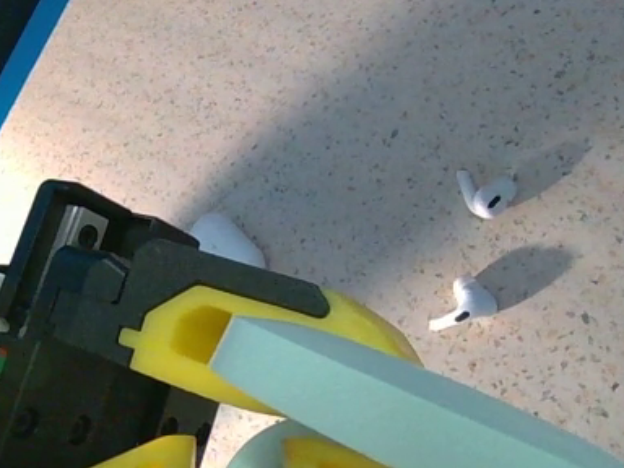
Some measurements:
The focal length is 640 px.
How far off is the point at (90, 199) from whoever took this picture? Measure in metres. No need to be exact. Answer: 0.14 m
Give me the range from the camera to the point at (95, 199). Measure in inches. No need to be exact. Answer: 6 in
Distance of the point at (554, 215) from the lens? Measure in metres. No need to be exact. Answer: 0.30 m
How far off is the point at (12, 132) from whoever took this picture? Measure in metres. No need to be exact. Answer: 0.57 m
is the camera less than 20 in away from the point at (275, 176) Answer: Yes
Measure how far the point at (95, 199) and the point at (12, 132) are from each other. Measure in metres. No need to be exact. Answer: 0.50 m
